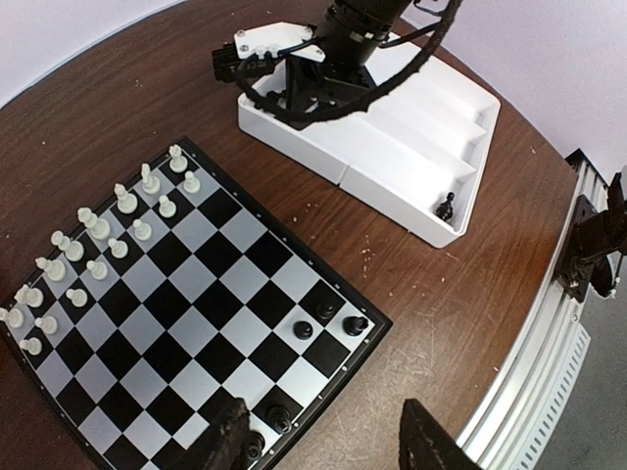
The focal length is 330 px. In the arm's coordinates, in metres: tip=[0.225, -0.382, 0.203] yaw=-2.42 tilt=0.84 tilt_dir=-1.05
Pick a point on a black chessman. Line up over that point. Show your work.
Black chessman: pixel (279, 418)
Spot straight below the gripper: (279, 390)
Offset right in the image: about 0.000 m
Offset up in the image: about -0.023 m
Image right, in the arm's axes = (cos(yaw), sin(yaw)) = (cos(-2.42), sin(-2.42)) = (-0.751, -0.661)
Image up, in the arm's axes = (-sin(yaw), cos(yaw)) = (0.661, -0.751)
Move = offset right * image right + offset up * image up = 0.000 * (-0.751, -0.661) + (-0.023) * (0.661, -0.751) = (-0.015, 0.017) m
Target = tip + move = (0.225, -0.382) + (-0.015, 0.017) = (0.210, -0.365) m
Distance to move = sqrt((-0.015)^2 + 0.017^2) = 0.023 m
Lined up already (within 0.02 m)? 0.023 >= 0.02, so no
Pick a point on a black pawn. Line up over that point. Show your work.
Black pawn: pixel (354, 325)
Spot straight below the gripper: (279, 390)
Offset right in the image: about 0.059 m
Offset up in the image: about 0.055 m
Image right, in the arm's axes = (cos(yaw), sin(yaw)) = (cos(-2.42), sin(-2.42)) = (-0.751, -0.661)
Image up, in the arm's axes = (-sin(yaw), cos(yaw)) = (0.661, -0.751)
Move = offset right * image right + offset up * image up = 0.059 * (-0.751, -0.661) + 0.055 * (0.661, -0.751) = (-0.008, -0.080) m
Target = tip + move = (0.225, -0.382) + (-0.008, -0.080) = (0.217, -0.462) m
Distance to move = sqrt((-0.008)^2 + (-0.080)^2) = 0.080 m
Lined up already (within 0.02 m)? 0.080 >= 0.02, so no
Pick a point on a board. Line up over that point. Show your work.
Board: pixel (183, 330)
Spot straight below the gripper: (279, 390)
Offset right in the image: about -0.082 m
Offset up in the image: about 0.044 m
Image right, in the arm's axes = (cos(yaw), sin(yaw)) = (cos(-2.42), sin(-2.42)) = (-0.751, -0.661)
Image up, in the arm's axes = (-sin(yaw), cos(yaw)) = (0.661, -0.751)
Move = offset right * image right + offset up * image up = -0.082 * (-0.751, -0.661) + 0.044 * (0.661, -0.751) = (0.091, 0.021) m
Target = tip + move = (0.225, -0.382) + (0.091, 0.021) = (0.316, -0.361) m
Distance to move = sqrt(0.091^2 + 0.021^2) = 0.093 m
Lined up already (within 0.02 m)? 0.093 >= 0.02, so no
